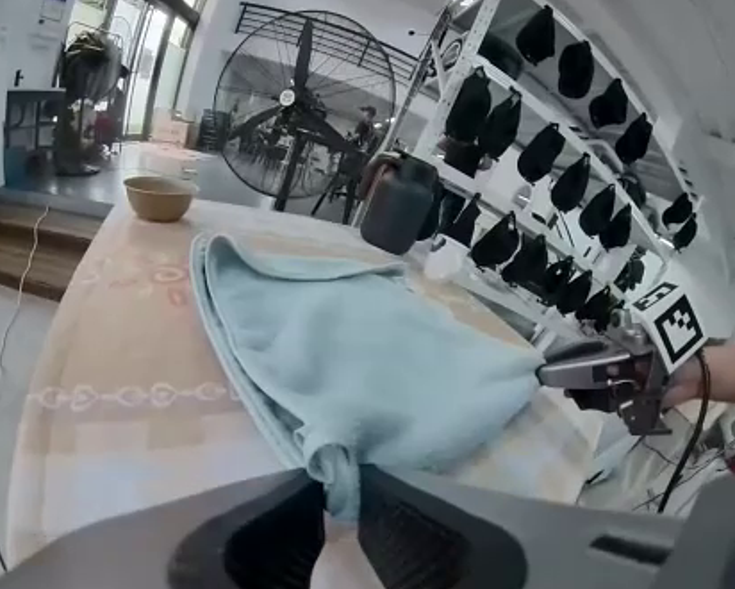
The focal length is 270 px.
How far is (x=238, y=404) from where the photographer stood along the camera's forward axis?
151 mm

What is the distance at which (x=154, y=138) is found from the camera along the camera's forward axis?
355.7 cm

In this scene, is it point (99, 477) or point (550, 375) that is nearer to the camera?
point (99, 477)

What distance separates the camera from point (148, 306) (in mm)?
192

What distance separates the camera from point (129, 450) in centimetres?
9.5

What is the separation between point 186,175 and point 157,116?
263.5 cm

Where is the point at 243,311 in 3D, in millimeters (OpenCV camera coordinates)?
(-95, 12, 193)

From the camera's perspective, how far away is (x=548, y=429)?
0.273 m

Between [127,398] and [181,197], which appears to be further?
[181,197]

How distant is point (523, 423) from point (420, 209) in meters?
0.492

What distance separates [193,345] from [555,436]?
0.396 meters

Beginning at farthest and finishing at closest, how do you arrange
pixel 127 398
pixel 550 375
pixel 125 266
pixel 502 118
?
pixel 502 118
pixel 550 375
pixel 125 266
pixel 127 398

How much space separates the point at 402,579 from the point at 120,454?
14.7 centimetres

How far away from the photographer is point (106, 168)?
192.5 cm

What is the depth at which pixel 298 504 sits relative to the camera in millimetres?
74

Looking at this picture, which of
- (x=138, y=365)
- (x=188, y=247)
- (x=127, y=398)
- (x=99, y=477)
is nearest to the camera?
(x=99, y=477)

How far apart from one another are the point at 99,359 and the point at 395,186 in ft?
1.959

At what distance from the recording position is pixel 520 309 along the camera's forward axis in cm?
136.0

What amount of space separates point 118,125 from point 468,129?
430.2 centimetres

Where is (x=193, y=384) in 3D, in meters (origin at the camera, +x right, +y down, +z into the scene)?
(-0.116, 0.058, 0.150)

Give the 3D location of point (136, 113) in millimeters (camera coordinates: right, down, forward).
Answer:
(-3573, -3117, 3078)

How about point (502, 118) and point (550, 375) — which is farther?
point (502, 118)

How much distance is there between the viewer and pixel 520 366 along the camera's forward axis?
271mm
